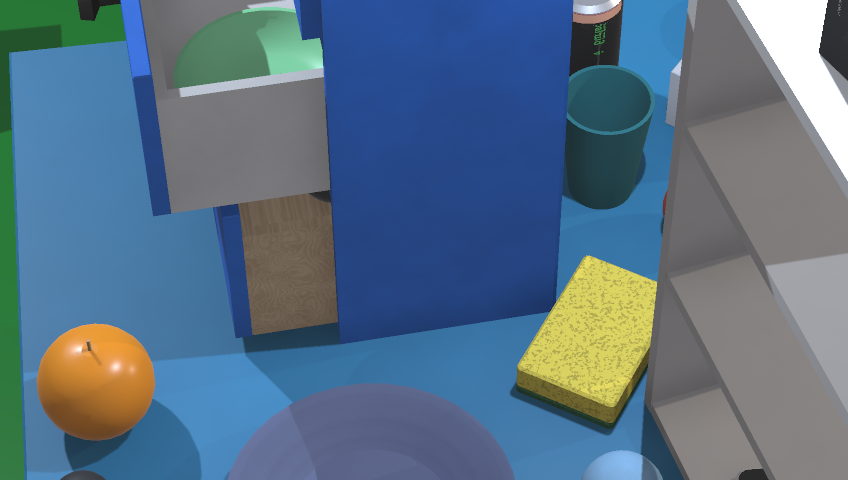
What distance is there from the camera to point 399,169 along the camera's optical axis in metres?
1.53

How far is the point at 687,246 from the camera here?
4.886ft

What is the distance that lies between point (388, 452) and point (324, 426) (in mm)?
47

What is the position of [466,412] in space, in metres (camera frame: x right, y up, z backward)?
(0.029, -0.117, -1.594)

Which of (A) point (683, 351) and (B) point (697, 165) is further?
(A) point (683, 351)

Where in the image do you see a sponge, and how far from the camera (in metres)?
(592, 343), 1.623 metres

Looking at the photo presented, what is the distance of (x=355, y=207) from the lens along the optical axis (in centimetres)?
155.0

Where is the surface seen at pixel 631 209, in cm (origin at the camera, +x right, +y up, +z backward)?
(15.3, 2.3, -173.8)

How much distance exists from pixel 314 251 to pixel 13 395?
122.3 centimetres

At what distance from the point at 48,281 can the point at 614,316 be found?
16.10 inches

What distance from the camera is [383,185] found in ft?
5.05

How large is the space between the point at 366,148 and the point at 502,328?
0.727 feet

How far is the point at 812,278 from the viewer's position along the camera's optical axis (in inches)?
51.90

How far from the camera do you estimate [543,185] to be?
1.57 metres

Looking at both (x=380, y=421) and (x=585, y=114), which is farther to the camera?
(x=585, y=114)

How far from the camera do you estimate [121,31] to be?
3119 millimetres

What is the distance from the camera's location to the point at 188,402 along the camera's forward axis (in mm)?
1629

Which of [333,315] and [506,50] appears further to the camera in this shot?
[333,315]
